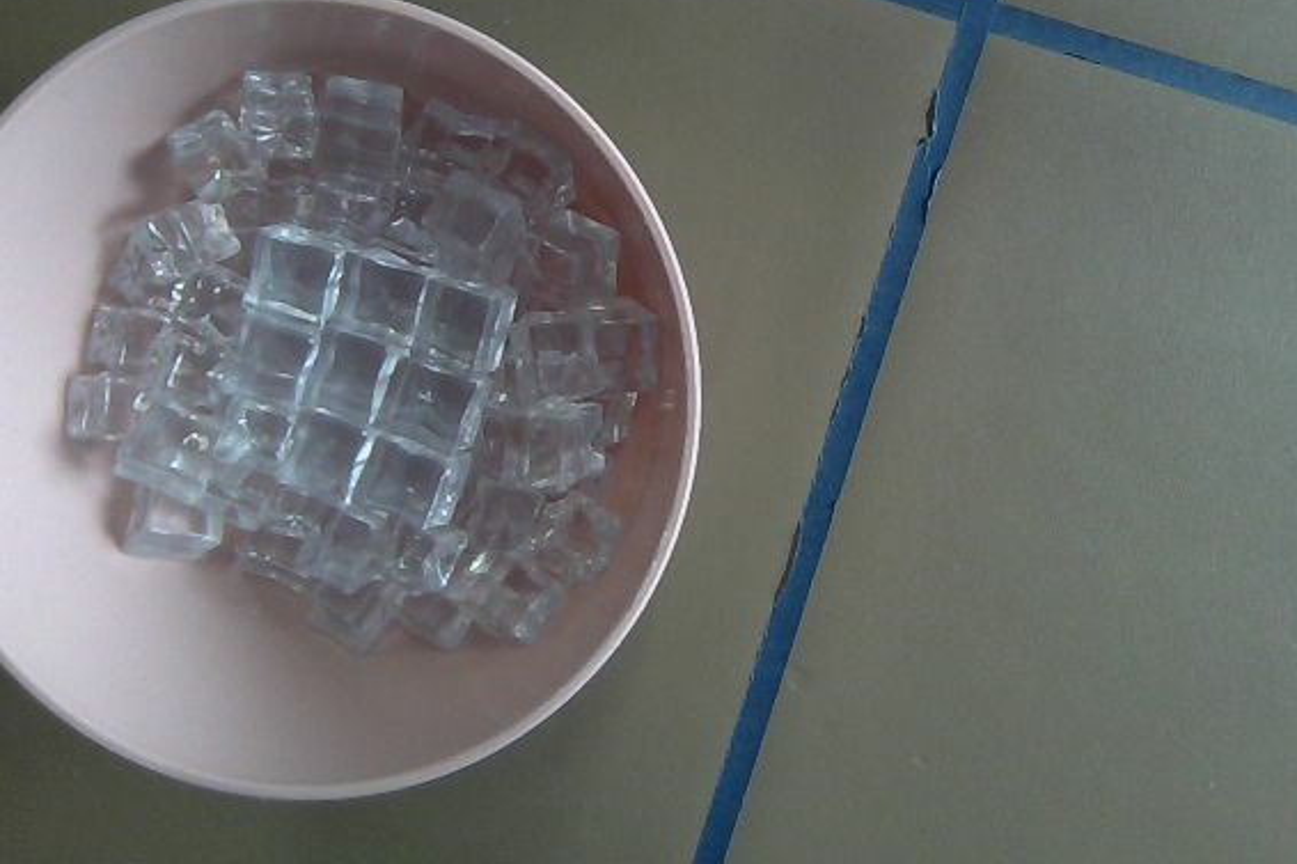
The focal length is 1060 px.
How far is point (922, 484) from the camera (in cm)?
35.2
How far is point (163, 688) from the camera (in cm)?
29.1
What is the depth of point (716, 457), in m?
0.353
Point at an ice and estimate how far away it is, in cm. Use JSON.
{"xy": [104, 399], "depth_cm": 30.9}
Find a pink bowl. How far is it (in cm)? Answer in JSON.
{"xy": [186, 668], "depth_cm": 29.9}
